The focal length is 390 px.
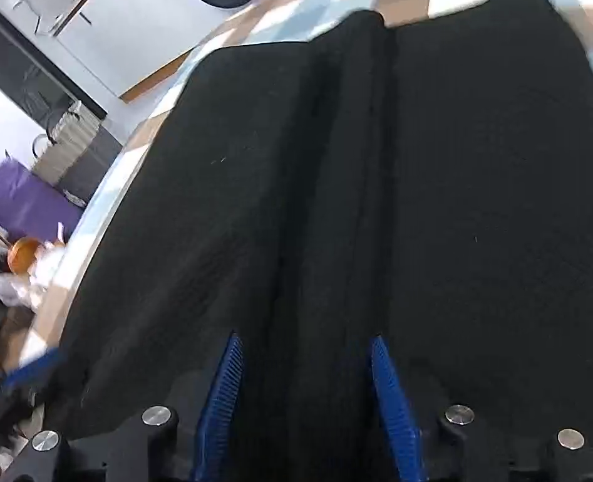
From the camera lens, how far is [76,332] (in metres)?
0.196

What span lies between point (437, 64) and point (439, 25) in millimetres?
50

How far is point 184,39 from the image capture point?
2.211m

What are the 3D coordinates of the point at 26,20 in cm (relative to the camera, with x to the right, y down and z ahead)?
(-219.3, -178.8, 213.8)

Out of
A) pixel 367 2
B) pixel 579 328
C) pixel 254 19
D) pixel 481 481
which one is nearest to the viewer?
pixel 481 481

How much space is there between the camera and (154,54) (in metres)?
2.388

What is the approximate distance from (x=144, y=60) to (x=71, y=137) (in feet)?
4.774

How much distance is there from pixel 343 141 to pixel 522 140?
0.295 feet

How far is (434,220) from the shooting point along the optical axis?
6.00 inches

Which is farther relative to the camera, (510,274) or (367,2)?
(367,2)

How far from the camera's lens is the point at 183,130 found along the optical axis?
0.242 m

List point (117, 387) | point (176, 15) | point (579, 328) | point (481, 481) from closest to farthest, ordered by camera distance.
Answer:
point (481, 481), point (579, 328), point (117, 387), point (176, 15)

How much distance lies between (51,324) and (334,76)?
1.219 ft

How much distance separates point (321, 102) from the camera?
0.719ft

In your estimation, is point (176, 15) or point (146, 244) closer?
point (146, 244)

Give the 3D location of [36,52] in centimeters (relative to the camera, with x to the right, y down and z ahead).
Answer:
(-210.7, -152.2, 228.4)

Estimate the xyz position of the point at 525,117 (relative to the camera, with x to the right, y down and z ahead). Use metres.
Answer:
(0.107, -0.059, 0.151)

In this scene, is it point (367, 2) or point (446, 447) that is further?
point (367, 2)

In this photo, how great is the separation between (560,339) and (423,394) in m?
0.064

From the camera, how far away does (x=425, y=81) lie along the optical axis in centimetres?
19.9

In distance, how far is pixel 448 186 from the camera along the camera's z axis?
15.7 centimetres

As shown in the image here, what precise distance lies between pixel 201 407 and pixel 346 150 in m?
0.145

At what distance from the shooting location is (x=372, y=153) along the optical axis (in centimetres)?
18.1
